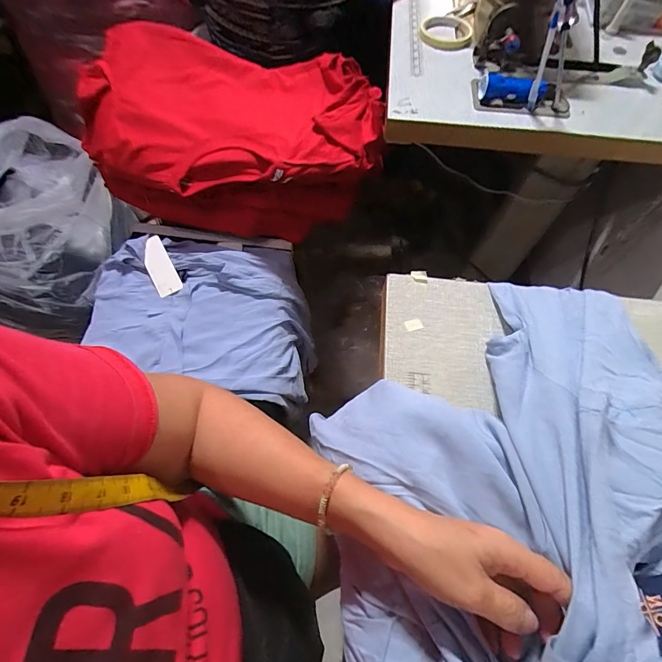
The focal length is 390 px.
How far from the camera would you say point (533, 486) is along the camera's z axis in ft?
0.997

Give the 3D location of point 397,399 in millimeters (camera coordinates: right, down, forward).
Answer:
(61, 63, 355)

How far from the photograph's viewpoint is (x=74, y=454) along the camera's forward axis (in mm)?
236

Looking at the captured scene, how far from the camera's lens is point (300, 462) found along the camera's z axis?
31.5cm

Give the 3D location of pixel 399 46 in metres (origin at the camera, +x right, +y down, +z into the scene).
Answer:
(0.118, -0.494, 0.675)

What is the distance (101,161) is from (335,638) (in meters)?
1.094

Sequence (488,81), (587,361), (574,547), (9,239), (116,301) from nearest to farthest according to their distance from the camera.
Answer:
(574,547)
(587,361)
(488,81)
(116,301)
(9,239)

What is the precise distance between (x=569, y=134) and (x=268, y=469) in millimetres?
645

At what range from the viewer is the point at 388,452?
32.8 centimetres

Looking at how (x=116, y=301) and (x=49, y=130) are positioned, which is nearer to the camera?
(x=116, y=301)

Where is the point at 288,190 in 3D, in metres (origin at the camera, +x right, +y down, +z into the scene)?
(-0.077, -0.253, 0.702)

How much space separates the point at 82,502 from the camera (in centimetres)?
21.8

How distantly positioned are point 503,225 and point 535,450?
0.719m

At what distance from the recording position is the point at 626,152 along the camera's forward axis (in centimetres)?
61.5

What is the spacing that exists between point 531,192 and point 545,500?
71.5 cm

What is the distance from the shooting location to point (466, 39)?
70.0cm

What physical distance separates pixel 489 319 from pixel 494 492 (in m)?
0.187

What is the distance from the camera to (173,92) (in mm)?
752

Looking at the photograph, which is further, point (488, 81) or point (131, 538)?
point (488, 81)

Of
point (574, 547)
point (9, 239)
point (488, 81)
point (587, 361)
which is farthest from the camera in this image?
point (9, 239)

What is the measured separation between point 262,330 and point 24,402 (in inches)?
19.49

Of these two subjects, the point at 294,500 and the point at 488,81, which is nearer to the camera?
the point at 294,500

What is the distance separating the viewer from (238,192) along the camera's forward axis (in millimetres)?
707
